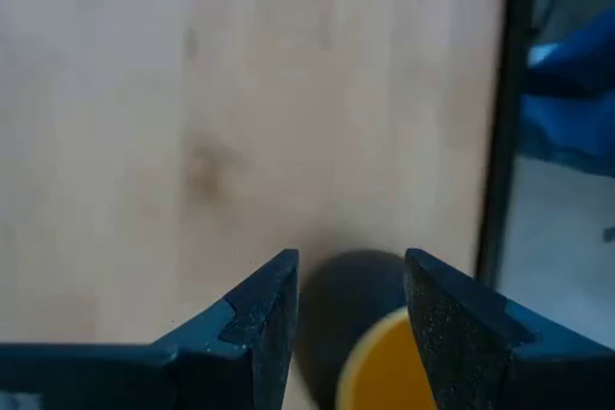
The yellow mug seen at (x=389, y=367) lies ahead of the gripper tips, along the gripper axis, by 2.3in.
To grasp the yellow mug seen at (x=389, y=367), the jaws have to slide right.
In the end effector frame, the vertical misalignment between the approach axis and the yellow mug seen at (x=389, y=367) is 3.7in down.
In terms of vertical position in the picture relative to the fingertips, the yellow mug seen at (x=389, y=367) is further down.
